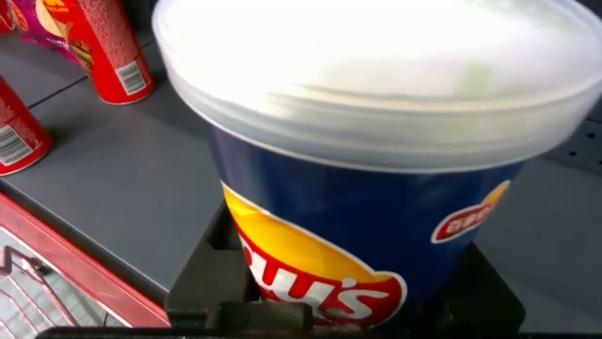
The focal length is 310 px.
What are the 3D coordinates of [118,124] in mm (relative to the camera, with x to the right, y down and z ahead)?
(-201, -50, 341)

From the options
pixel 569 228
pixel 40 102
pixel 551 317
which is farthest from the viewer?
pixel 40 102

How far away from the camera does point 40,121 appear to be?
0.341 meters

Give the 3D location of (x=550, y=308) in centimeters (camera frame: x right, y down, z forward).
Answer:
(17.8, 9.9, 22.6)

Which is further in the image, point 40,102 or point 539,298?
point 40,102

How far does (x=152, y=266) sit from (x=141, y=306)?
29 millimetres

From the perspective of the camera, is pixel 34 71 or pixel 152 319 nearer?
pixel 152 319

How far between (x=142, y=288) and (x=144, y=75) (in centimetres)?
24.2

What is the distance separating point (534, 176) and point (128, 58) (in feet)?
1.427

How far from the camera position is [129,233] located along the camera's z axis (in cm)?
25.6

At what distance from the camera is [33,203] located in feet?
0.893

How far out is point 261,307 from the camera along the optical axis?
0.070 metres

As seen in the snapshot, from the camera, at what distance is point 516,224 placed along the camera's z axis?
0.894 ft

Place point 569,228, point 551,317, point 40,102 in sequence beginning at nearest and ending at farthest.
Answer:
point 551,317 → point 569,228 → point 40,102

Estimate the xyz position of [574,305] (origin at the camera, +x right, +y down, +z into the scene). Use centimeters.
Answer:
(19.6, 9.8, 22.9)

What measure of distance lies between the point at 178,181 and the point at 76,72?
10.50 inches

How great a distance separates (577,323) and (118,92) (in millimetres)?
461

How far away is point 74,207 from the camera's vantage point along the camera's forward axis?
26.9 centimetres

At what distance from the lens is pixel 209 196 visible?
28.5cm

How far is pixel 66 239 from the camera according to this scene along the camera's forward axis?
10.29 inches

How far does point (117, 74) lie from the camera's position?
0.334m

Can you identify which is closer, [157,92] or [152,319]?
[152,319]

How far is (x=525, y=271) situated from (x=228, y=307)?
262 mm
